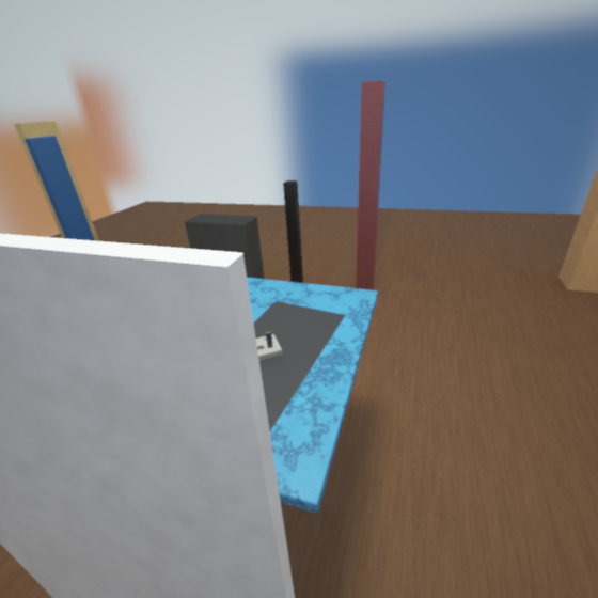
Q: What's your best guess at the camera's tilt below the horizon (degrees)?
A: 30°
